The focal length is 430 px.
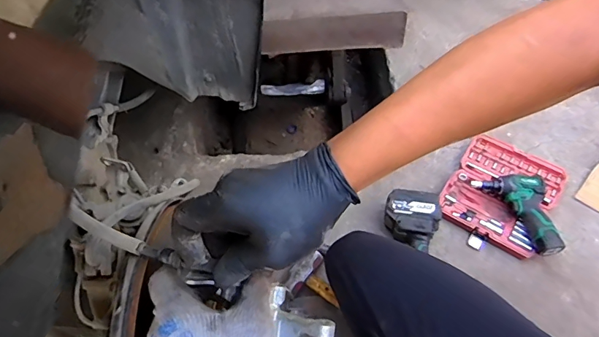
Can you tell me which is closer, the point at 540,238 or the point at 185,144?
the point at 540,238

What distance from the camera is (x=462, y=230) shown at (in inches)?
43.31

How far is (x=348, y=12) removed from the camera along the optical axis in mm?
956

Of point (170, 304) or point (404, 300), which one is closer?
point (170, 304)

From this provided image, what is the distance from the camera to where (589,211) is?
116.2cm

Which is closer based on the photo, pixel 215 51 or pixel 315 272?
pixel 215 51

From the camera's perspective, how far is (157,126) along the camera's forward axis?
129.9cm

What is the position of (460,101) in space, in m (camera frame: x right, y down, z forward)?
(0.125, -0.052, 0.333)

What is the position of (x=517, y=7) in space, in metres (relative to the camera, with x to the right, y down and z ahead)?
(0.970, -0.717, 1.913)

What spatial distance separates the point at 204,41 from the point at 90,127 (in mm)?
226

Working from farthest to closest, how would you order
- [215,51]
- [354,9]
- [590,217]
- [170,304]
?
[590,217] → [354,9] → [215,51] → [170,304]

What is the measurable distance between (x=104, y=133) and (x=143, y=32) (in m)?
0.179

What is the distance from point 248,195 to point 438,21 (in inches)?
64.54

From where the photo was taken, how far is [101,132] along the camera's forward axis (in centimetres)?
69.2

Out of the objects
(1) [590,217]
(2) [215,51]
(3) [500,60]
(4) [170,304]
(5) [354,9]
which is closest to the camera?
(3) [500,60]

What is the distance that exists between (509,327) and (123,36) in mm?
734

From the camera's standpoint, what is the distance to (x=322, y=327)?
0.402 m

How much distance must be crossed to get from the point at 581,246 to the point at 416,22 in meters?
1.023

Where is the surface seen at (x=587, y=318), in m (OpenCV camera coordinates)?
(0.663, 0.345, 0.989)

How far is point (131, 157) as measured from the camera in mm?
1237

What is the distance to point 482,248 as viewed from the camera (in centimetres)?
108.0

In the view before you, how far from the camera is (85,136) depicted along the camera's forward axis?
0.665m

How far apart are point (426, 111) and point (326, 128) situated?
5.284ft
